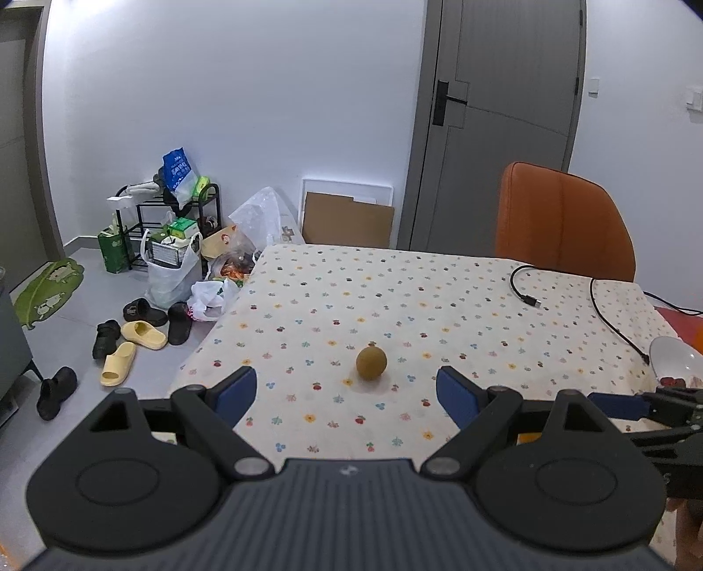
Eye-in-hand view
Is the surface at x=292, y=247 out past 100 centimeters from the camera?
no

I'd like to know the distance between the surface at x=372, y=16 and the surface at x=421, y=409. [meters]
about 1.661 meters

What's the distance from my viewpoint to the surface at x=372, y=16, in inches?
about 44.6 inches

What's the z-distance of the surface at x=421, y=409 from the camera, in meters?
about 0.245 meters

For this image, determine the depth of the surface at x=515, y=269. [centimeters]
about 44.5 centimeters

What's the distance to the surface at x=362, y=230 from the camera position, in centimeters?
about 164.0 centimeters

